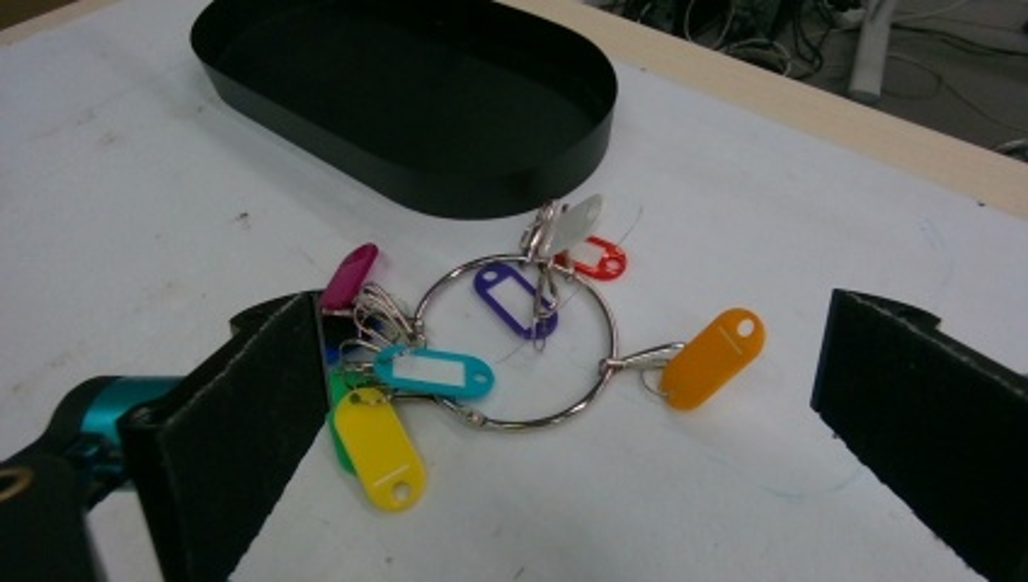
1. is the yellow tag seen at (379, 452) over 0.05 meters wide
no
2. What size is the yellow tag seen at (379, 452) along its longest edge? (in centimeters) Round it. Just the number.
5
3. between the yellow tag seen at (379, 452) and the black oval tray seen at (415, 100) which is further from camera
black oval tray
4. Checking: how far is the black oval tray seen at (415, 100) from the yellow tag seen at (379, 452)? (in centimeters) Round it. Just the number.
23
